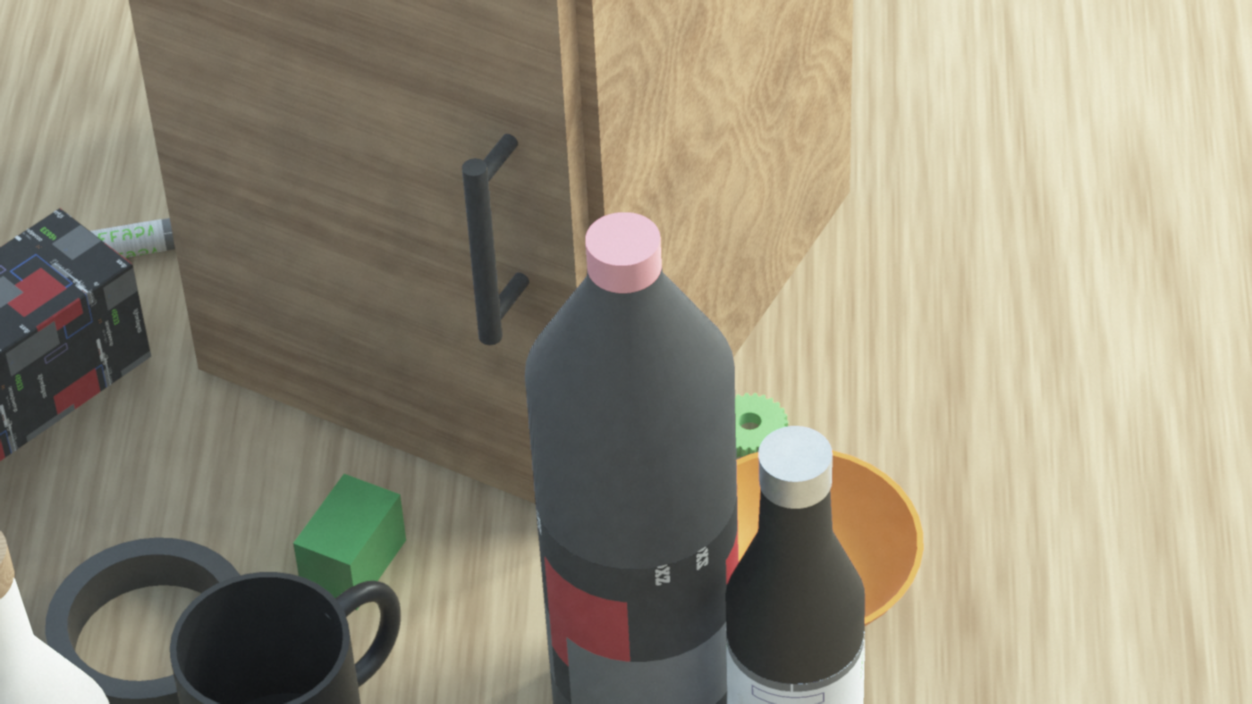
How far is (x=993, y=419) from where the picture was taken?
1.719 m

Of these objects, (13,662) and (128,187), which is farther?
(128,187)

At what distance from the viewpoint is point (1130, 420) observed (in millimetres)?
1716

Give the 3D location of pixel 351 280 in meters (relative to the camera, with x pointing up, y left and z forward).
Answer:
(0.034, 0.131, 1.636)

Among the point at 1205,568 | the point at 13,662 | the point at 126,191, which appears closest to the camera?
the point at 13,662

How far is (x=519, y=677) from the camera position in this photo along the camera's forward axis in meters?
1.620

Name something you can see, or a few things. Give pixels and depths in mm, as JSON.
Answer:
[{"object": "block", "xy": [351, 536], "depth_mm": 1637}, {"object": "bottle", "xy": [795, 587], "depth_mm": 1436}]

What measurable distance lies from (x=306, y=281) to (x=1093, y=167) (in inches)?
17.64

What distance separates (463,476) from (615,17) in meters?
0.325

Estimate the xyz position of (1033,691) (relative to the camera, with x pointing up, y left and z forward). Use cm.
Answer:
(-15.9, -19.0, 160.4)

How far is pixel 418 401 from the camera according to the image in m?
1.679

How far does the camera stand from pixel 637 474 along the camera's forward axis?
4.651 ft

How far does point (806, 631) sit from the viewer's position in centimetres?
144.7

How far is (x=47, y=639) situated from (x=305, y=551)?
127 millimetres

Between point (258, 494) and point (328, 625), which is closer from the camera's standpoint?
point (328, 625)

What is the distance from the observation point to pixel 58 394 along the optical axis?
1729 millimetres

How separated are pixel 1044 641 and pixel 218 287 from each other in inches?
17.32

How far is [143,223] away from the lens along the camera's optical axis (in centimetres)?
181.2
